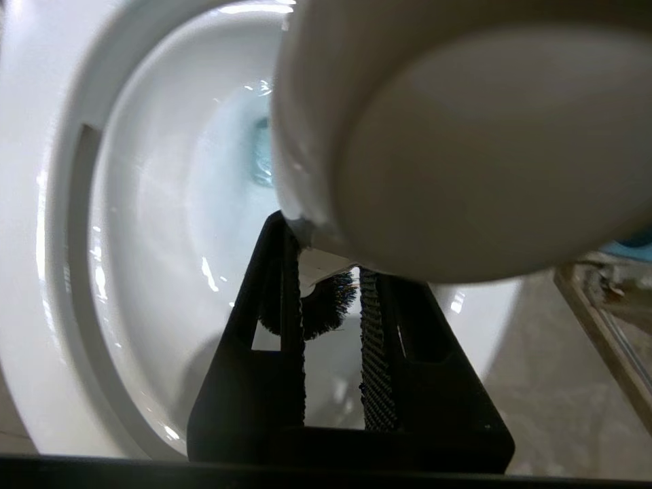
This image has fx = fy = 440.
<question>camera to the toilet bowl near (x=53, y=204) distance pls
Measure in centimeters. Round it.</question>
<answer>Close to 28 cm.</answer>
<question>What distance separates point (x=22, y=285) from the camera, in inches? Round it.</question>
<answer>Looks like 11 in.</answer>
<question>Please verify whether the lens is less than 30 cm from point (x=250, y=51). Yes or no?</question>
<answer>No</answer>
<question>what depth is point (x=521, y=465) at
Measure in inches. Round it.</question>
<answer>Maybe 29 in.</answer>
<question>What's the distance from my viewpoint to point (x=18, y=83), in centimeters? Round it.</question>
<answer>Roughly 27 cm.</answer>
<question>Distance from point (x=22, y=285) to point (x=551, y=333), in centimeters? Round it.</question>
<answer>The distance is about 74 cm.</answer>
